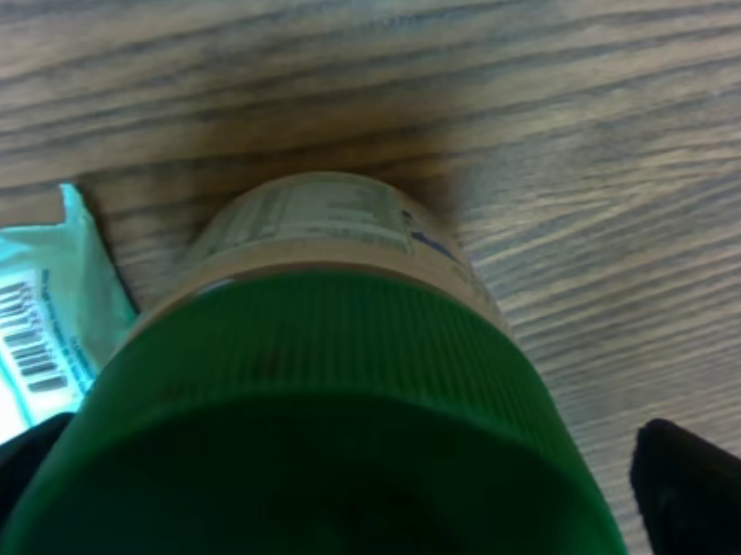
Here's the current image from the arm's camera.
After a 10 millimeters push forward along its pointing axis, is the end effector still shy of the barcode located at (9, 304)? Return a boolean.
true
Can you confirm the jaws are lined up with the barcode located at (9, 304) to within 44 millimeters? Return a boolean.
false
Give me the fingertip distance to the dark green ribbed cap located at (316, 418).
45 millimeters
